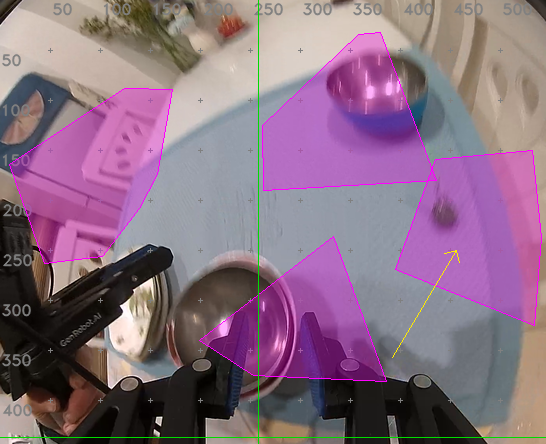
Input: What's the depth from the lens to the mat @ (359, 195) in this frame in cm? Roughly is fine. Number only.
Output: 25
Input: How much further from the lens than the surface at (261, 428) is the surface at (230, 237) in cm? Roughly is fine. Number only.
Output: 12
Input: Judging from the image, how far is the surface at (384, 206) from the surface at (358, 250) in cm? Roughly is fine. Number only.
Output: 5
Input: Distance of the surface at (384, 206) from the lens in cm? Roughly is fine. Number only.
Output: 23
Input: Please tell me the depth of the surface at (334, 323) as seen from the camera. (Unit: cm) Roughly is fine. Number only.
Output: 21
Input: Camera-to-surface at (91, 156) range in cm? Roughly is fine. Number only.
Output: 61
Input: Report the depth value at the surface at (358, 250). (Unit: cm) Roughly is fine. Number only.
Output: 23
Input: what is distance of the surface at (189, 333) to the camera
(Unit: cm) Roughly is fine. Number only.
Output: 19
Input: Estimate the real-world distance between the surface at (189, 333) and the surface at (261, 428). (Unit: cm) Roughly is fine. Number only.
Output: 15
